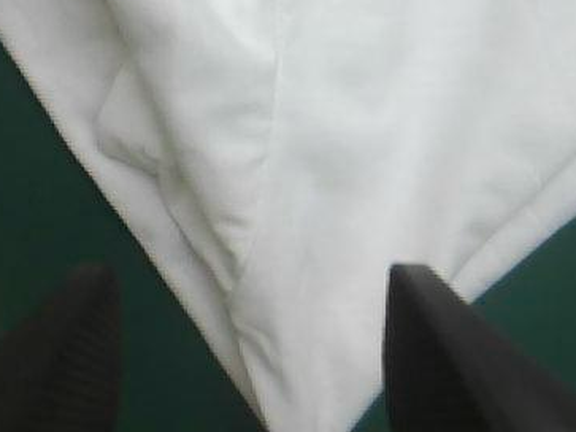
claw tip to the white cloth @ (346, 24) distance: 14.6 cm
